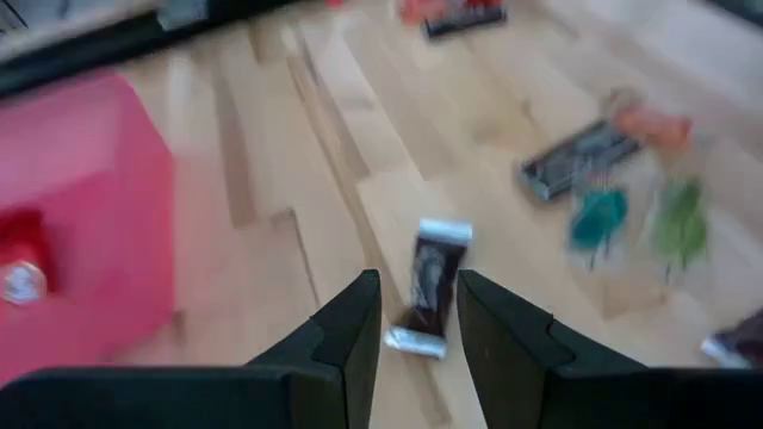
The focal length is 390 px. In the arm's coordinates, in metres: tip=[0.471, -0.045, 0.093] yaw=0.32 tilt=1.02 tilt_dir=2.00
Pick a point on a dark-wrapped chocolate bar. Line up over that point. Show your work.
Dark-wrapped chocolate bar: at (414, 335)
Going straight down, the gripper lands at: (443, 379)
Error right in the image ~ -0.011 m
Error up in the image ~ 0.017 m
Image right, in the arm's axes = (cos(yaw), sin(yaw)) = (cos(0.32), sin(0.32)) = (0.949, 0.315)
Image up, in the arm's axes = (-sin(yaw), cos(yaw)) = (-0.315, 0.949)
Move = error right * image right + error up * image up = -0.011 * (0.949, 0.315) + 0.017 * (-0.315, 0.949) = (-0.016, 0.013) m
Target = tip + move = (0.471, -0.045) + (-0.016, 0.013) = (0.455, -0.032) m
Distance to move = sqrt((-0.016)**2 + 0.013**2) = 0.021 m
Lined up already (within 0.02 m)? 0.021 >= 0.02, so no
